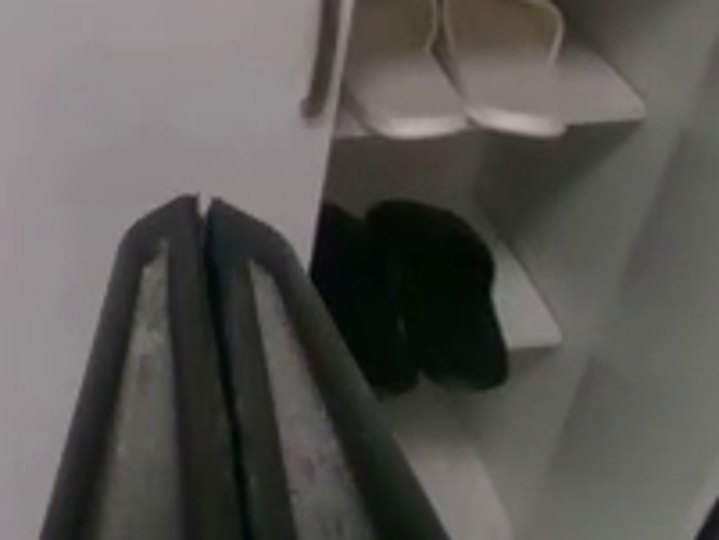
point <484, 473> distance from viewpoint (inches): 42.5
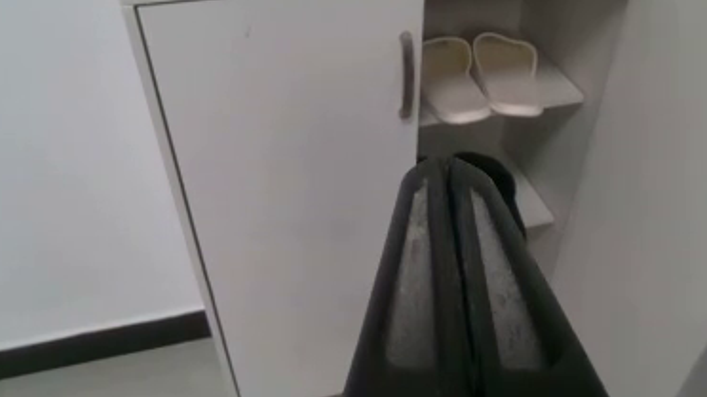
point <362, 156> distance from viewpoint (inches): 24.3
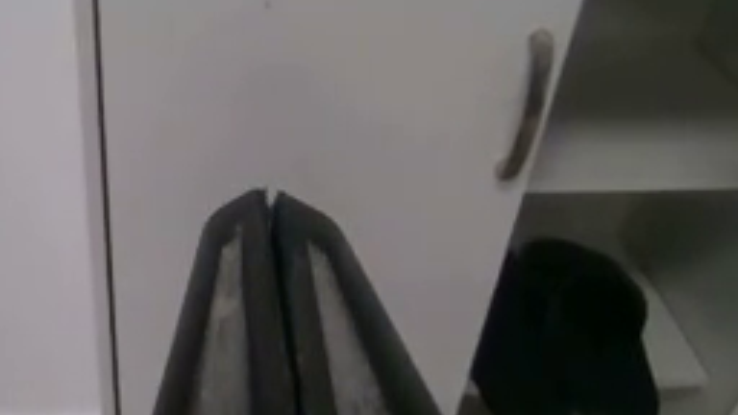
point <56, 125> distance from viewpoint (inches): 29.8
